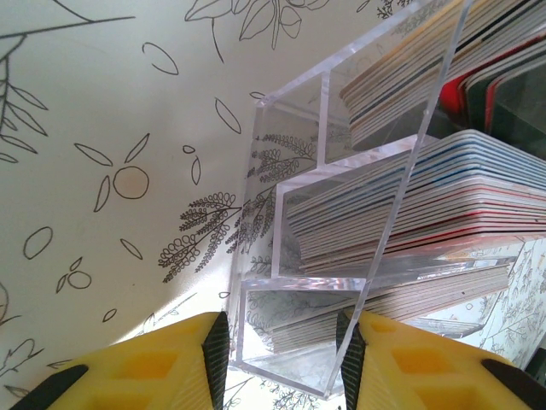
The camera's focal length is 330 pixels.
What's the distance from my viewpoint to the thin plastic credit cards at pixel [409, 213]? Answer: I'd say 7 cm.
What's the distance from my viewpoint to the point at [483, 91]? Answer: I'd say 7 cm.
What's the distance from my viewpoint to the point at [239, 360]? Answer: I'd say 12 cm.
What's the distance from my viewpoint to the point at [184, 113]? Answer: I'd say 9 cm.
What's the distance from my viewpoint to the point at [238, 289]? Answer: I'd say 12 cm.
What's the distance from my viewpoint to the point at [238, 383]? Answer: I'd say 12 cm.
